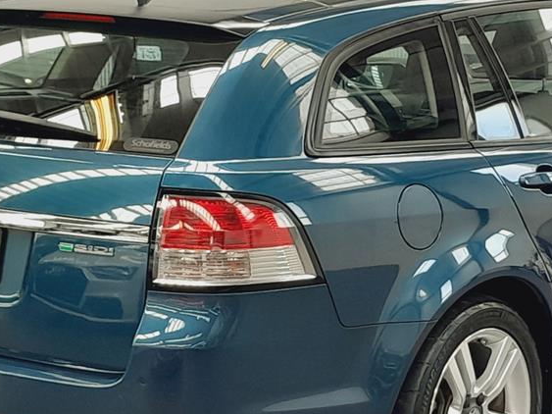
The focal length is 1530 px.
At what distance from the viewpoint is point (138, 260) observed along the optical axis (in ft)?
11.0

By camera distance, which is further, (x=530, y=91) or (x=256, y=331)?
(x=530, y=91)

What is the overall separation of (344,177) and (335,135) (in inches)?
5.1

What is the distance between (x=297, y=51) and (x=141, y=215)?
601 mm

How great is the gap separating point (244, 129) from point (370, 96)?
44 cm

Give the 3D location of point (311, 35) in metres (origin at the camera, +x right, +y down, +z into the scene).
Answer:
(0.09, -0.42, 3.72)

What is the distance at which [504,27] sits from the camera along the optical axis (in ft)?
13.8

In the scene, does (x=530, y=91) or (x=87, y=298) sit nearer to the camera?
(x=87, y=298)

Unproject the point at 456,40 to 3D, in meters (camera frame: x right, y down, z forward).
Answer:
(0.48, -0.44, 4.02)

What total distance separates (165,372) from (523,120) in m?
1.32

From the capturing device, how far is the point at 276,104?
11.6 ft

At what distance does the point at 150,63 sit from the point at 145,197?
0.44 metres

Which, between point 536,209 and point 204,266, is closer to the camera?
point 204,266

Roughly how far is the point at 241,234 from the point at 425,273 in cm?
53

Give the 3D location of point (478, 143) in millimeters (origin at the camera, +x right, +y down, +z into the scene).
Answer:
(524, -163, 3926)

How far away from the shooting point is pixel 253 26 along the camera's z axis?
370 cm

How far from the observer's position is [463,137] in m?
3.90

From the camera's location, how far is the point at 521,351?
4012 millimetres

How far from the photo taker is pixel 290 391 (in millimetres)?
3472

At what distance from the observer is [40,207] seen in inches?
136

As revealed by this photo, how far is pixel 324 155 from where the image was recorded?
11.7 ft
